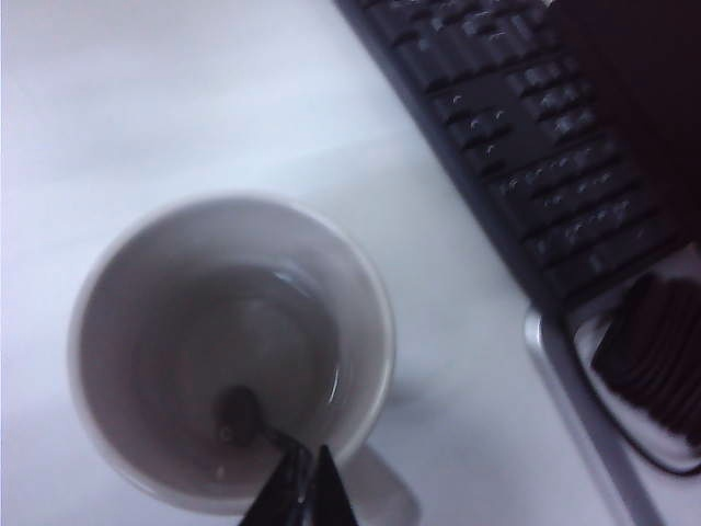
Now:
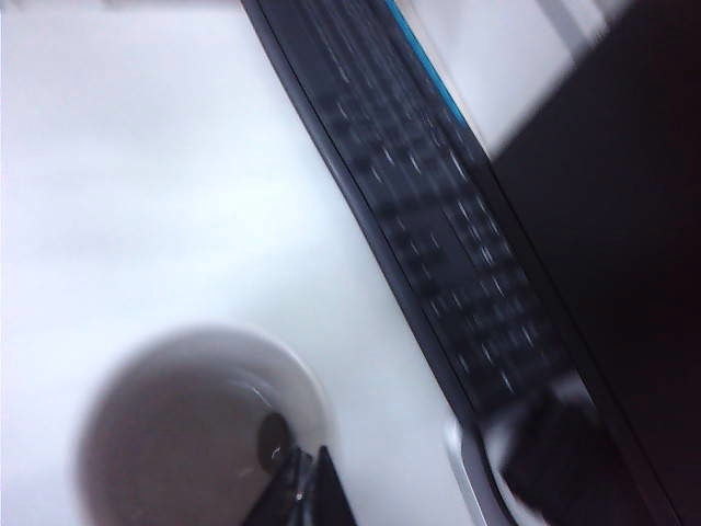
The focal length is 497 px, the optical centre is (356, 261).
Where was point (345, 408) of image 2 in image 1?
[408, 309]
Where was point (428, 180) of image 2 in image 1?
[487, 48]
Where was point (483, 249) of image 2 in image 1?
[560, 119]
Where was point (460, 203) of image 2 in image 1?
[528, 71]
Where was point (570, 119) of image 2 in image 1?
out of view
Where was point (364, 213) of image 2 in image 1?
[412, 93]
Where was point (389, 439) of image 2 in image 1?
[461, 340]
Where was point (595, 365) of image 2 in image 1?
out of view
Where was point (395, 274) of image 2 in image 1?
[454, 158]
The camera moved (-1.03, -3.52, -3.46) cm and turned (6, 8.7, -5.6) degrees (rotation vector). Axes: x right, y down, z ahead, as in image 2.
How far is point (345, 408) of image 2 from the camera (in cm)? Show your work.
Same point in image 1: (408, 309)
Lens distortion: small
Without the rotation = (408, 309) rotated by (-6, -8.7, 5.6) degrees = (325, 363)
Parallax in y = 363 - 408 = -45 px
Pixels from centre = 363 - 261 = 102 px
Depth = (focal length * move down - pixels from centre * move ahead) / parallax = (497 * (-3.52) - 102 * (-3.46)) / (-45) = (-1749.44 - (-352.92)) / (-45) = -1396.52 / (-45) = 31.0 cm
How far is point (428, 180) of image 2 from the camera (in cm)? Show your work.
Same point in image 1: (487, 48)
Lens distortion: small
Without the rotation = (487, 48) rotated by (-6, -8.7, 5.6) degrees = (422, 122)
Parallax in y = 122 - 180 = -58 px
Pixels from centre = 122 - 261 = -139 px
Depth = (focal length * move down - pixels from centre * move ahead) / parallax = (497 * (-3.52) - (-139) * (-3.46)) / (-58) = (-1749.44 - 480.94) / (-58) = -2230.38 / (-58) = 38.5 cm
